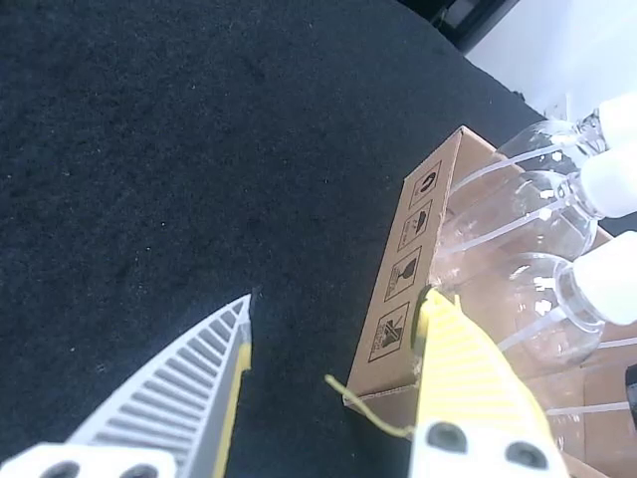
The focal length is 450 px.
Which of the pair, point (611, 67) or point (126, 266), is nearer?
point (126, 266)

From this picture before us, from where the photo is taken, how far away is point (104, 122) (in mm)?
208

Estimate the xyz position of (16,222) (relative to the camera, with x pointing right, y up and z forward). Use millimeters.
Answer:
(-110, 4, 172)

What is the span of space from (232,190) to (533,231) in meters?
0.137

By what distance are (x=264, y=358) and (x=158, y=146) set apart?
110 mm

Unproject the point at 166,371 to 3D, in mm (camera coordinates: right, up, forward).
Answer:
(-27, -26, 87)

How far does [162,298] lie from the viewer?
0.184 metres

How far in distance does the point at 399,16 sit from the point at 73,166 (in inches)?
11.77

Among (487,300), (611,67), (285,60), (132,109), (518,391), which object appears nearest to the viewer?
(518,391)

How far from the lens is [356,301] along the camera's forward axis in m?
0.227

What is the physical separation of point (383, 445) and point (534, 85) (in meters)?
1.954

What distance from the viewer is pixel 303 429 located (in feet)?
0.612

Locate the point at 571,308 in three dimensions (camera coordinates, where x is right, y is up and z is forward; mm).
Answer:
(84, -23, 144)

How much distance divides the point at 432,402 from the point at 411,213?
0.160 meters

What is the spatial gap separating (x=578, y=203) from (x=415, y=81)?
0.670ft

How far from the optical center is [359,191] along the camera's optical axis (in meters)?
0.263

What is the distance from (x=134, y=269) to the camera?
184 millimetres

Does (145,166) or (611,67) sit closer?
(145,166)

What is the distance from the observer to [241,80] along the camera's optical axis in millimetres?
260

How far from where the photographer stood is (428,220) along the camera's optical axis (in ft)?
0.702

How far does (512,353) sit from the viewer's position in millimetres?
159

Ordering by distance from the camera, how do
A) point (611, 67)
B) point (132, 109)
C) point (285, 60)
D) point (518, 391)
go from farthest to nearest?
point (611, 67)
point (285, 60)
point (132, 109)
point (518, 391)

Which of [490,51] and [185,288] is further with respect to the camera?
[490,51]
